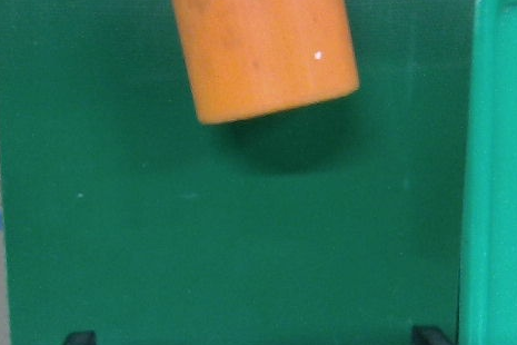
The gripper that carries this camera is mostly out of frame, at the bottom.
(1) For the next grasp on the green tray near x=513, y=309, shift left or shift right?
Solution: right
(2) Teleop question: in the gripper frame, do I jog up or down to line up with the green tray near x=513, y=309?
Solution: down
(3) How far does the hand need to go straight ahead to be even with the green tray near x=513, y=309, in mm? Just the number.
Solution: 76
